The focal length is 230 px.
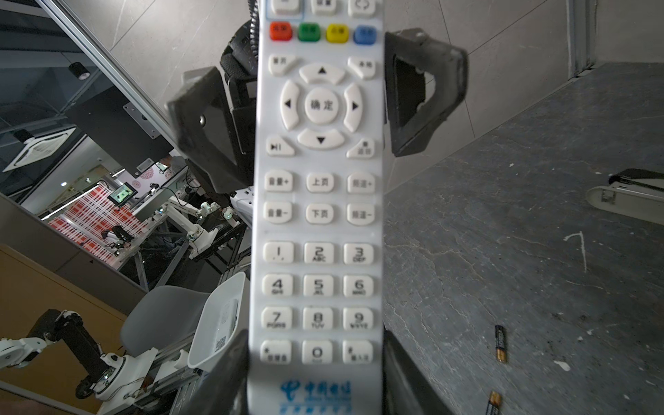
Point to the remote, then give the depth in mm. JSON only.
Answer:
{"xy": [318, 215], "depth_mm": 75}

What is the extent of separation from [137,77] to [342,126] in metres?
0.78

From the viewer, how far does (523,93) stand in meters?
0.67

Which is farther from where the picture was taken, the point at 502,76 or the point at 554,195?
the point at 502,76

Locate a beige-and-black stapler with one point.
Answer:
(625, 195)

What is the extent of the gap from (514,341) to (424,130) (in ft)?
1.18

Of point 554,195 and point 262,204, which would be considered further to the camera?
point 554,195

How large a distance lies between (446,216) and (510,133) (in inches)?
11.08

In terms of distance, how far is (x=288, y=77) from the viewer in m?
0.08

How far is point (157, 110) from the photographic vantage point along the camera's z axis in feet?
2.12

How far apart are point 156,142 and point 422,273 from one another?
0.89 metres

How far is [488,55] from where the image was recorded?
0.62 m

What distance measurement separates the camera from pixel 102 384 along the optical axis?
688 mm

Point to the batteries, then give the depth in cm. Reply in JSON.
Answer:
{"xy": [493, 402], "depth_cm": 28.0}

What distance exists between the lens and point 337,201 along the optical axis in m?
0.08

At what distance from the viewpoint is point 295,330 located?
0.07 metres

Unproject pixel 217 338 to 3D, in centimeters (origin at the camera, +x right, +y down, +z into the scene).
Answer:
(-28.5, 35.0, 66.5)

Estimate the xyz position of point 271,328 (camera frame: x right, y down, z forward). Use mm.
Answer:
(-14, 35, 72)

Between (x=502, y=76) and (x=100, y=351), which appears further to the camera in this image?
(x=100, y=351)

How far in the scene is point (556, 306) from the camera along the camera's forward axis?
312 millimetres
